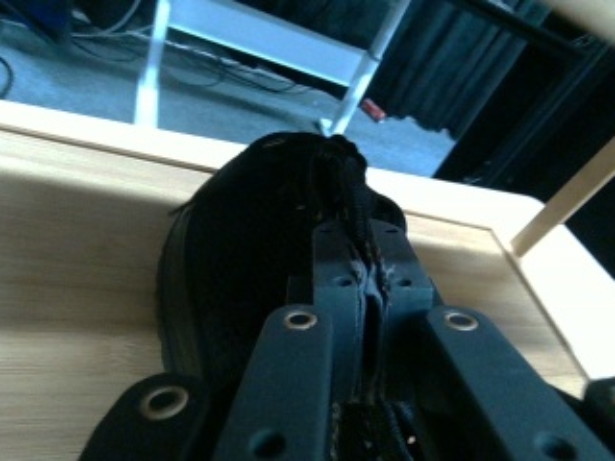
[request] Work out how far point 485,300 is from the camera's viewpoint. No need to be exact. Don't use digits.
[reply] Thirty-one centimetres.
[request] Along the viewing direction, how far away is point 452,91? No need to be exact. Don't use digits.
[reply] Two hundred twenty-three centimetres.
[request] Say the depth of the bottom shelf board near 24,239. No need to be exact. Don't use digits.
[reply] Nineteen centimetres.
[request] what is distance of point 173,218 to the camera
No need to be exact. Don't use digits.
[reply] Twenty-four centimetres.
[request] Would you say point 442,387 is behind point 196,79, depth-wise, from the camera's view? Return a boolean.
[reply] False
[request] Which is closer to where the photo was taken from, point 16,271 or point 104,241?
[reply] Point 16,271.
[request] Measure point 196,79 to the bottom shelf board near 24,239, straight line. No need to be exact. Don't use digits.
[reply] One hundred fifty-nine centimetres.
